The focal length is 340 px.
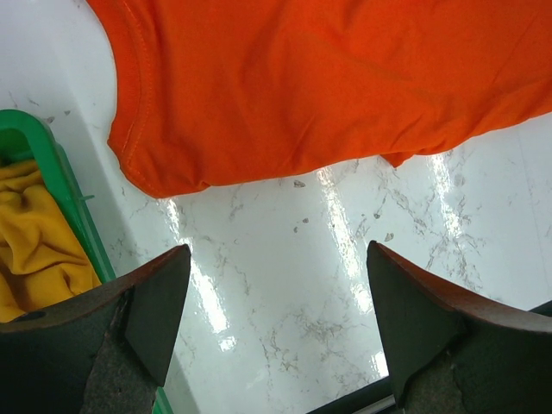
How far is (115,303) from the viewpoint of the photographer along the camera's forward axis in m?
0.082

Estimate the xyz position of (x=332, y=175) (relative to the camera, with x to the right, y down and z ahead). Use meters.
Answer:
(0.047, -0.030, 0.311)

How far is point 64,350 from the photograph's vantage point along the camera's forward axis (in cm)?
6.2

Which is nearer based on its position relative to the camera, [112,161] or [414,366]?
[414,366]

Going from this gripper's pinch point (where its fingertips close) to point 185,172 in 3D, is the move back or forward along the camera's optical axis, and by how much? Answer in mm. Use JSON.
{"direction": "forward", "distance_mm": 122}

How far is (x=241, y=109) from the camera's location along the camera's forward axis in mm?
278

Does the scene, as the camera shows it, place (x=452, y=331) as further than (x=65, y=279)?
No

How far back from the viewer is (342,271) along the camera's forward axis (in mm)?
323

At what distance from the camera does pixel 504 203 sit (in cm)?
35.1

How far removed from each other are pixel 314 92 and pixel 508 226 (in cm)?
25.2

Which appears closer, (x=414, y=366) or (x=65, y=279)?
(x=414, y=366)

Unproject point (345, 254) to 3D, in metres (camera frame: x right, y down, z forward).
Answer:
(0.061, 0.043, 0.321)

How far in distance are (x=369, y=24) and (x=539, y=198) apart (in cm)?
25.8

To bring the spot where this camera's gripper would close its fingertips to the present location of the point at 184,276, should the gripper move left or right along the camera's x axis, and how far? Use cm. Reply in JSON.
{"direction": "left", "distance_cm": 3.8}

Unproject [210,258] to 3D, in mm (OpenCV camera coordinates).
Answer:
(-62, 44, 297)

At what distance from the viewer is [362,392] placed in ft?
1.116

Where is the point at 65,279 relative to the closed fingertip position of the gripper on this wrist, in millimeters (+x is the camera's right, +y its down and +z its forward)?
(-128, 24, 52)

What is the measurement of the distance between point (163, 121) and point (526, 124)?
35.7 cm

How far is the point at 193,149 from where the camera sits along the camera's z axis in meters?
0.269

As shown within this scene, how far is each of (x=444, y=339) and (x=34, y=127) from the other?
0.241 meters

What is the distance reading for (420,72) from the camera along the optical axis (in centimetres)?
30.9

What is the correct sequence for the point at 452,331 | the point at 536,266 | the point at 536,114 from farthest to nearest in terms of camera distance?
1. the point at 536,266
2. the point at 536,114
3. the point at 452,331

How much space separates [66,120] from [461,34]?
35.6cm

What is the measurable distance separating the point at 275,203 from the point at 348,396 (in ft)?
0.688

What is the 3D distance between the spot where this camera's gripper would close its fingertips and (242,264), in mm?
160

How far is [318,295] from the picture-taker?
12.61 inches

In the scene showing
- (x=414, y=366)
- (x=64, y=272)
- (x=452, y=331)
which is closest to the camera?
(x=452, y=331)
